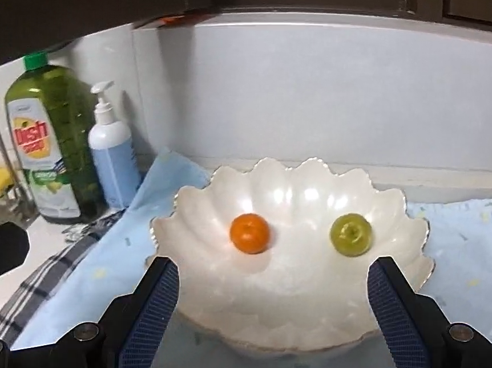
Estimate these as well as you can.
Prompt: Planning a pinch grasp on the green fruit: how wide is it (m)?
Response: 0.048 m

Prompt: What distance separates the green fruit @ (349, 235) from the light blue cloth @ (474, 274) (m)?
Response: 0.161 m

